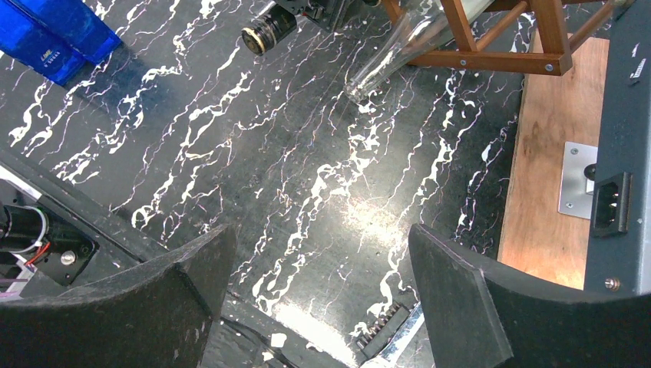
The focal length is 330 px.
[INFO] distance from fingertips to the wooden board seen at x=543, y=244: 0.393m
